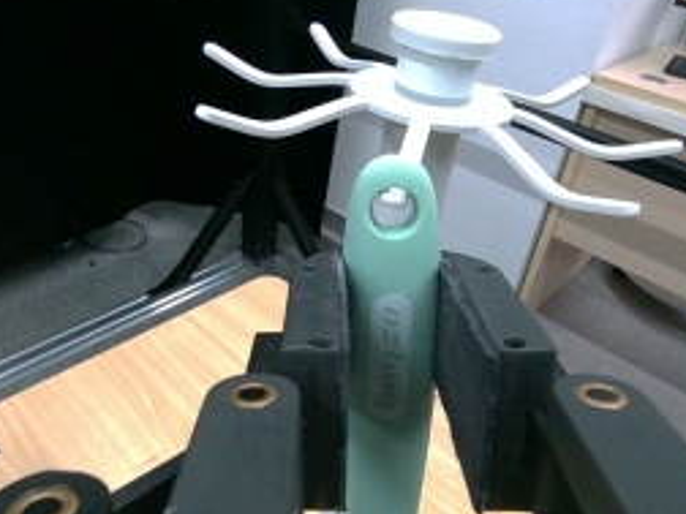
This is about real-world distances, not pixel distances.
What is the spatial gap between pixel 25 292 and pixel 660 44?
1.793m

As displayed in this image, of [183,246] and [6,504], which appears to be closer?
[6,504]

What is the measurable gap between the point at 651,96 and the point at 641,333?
798mm

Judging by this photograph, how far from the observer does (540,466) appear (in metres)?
0.075

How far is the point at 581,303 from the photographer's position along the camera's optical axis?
1835 mm

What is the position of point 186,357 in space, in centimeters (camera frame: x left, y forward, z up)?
(16.8, 63.4, -10.8)

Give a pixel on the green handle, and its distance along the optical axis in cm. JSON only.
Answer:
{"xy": [390, 346], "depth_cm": 10.9}

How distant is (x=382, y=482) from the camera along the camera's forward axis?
0.433 ft

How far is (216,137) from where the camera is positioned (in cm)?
185.7

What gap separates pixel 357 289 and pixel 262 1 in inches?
48.90

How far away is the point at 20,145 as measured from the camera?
1387mm

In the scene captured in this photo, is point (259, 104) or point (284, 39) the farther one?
point (259, 104)

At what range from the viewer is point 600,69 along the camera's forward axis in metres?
1.286

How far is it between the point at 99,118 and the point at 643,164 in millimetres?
1257

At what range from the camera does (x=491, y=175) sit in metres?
1.530

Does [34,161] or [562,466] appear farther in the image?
[34,161]

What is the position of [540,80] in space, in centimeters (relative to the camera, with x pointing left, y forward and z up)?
(-44.2, 133.1, 39.7)

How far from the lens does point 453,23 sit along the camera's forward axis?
13.7 cm
